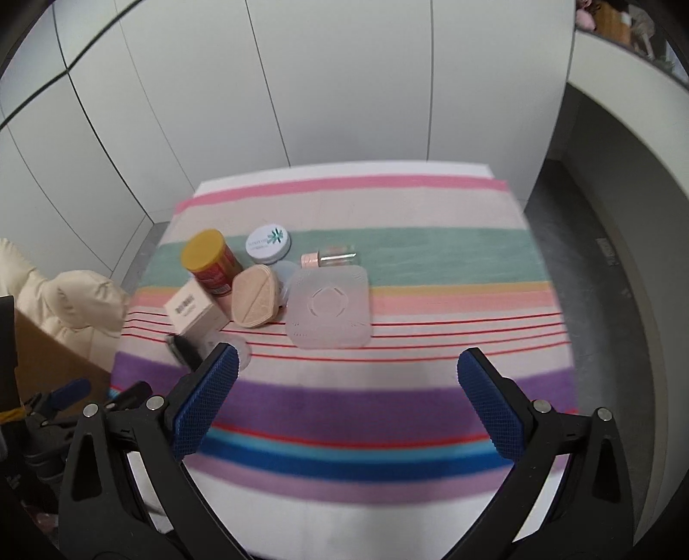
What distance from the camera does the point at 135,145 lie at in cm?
73.6

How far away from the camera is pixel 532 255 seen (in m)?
0.274

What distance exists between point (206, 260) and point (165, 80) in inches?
31.67

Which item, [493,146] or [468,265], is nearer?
[468,265]

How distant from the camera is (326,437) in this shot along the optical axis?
0.197 m

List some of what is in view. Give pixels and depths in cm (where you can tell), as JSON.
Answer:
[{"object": "curved white counter", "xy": [625, 142]}, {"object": "small pink-capped bottle", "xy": [330, 259], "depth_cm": 29.5}, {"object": "clear case", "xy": [330, 307]}, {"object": "white round tin", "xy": [268, 242], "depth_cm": 30.9}]

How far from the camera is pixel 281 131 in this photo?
73.2 cm

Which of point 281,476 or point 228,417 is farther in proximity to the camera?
point 228,417

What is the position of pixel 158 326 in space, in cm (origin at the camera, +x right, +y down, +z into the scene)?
(-24.1, 7.0, 27.6)

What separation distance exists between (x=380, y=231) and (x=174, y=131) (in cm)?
89.2

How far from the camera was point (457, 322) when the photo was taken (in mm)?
243

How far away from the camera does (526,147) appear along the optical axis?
64.6 cm

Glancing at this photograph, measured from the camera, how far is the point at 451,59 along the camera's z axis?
481 millimetres

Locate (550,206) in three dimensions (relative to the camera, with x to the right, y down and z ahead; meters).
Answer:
(0.916, -0.292, 0.898)

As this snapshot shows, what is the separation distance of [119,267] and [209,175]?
2.167ft

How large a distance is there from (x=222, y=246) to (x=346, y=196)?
185 millimetres

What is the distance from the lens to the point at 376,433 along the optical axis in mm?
195

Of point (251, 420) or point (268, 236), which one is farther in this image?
point (268, 236)
